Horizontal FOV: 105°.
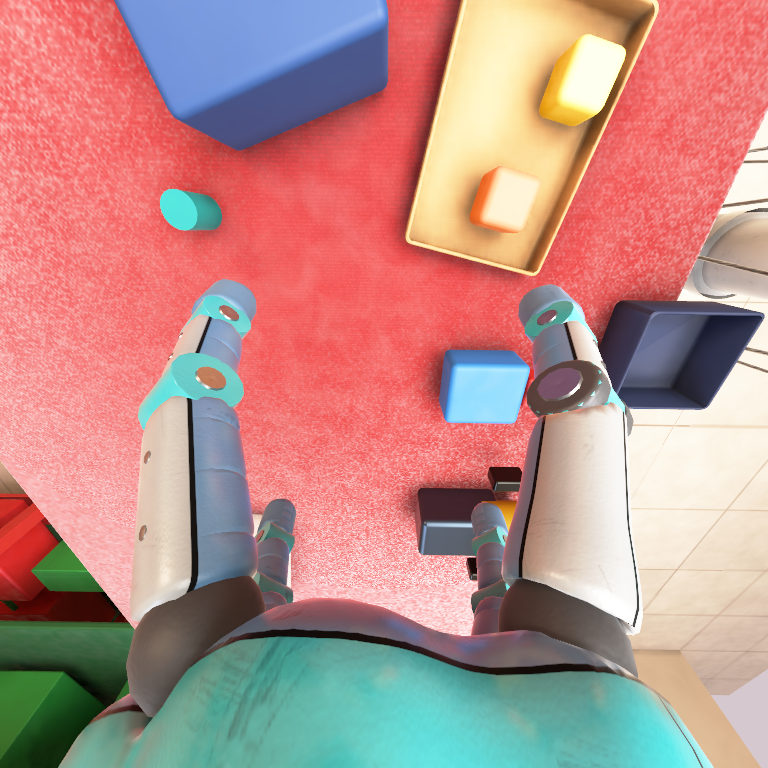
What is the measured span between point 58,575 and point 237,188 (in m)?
2.10

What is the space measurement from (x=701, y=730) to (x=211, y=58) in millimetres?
4199

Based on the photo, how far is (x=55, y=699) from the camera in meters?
1.21

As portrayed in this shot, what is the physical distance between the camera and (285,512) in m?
0.14

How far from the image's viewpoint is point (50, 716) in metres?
1.19

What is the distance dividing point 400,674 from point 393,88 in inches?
16.09

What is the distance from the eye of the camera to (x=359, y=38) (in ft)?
0.65

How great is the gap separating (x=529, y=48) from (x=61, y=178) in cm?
50.0

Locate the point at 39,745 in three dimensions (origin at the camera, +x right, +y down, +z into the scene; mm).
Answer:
(-1357, 1424, 1151)

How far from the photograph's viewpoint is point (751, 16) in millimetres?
262

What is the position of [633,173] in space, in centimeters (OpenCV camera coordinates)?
(27.0, -22.8, 31.7)

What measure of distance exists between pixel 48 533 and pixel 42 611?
40.7 centimetres

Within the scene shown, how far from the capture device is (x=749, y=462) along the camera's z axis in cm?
155.1

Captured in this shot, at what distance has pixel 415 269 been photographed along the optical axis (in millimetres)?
364

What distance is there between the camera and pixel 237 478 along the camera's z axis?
0.168 ft

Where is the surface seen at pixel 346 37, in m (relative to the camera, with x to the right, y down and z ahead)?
(-0.025, -0.232, 0.195)

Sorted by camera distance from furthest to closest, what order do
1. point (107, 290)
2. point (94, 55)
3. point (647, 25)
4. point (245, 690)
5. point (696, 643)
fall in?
point (696, 643) > point (107, 290) > point (94, 55) > point (647, 25) > point (245, 690)

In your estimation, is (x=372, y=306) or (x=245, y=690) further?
(x=372, y=306)

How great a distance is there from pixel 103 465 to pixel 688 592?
3.46 m

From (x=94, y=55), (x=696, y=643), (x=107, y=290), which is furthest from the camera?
(x=696, y=643)

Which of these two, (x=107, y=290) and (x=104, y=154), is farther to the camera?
(x=107, y=290)

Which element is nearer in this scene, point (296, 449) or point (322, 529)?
point (296, 449)

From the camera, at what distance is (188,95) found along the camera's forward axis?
208mm
